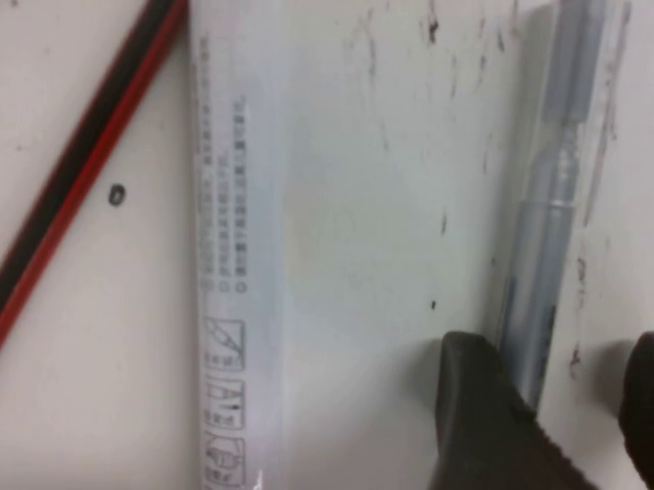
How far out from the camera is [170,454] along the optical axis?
0.123 meters

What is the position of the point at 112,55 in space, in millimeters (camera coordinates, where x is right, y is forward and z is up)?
(-36, 108, 34)

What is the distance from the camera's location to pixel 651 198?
0.369 ft

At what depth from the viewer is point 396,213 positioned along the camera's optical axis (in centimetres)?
11.4

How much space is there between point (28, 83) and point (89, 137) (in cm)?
1.4

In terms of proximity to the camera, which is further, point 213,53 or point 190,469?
point 190,469

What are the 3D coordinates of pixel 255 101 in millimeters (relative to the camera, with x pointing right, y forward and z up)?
(-11, 101, 25)

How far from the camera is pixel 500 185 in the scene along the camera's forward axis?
0.373 ft

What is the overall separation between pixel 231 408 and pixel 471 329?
47mm

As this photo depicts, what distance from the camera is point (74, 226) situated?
0.114m

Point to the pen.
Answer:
(542, 256)

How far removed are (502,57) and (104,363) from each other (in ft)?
0.302

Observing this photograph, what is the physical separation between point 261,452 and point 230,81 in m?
0.066

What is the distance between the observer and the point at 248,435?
0.112 m

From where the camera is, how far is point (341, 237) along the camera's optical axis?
0.115 metres

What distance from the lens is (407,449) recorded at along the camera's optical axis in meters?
0.123
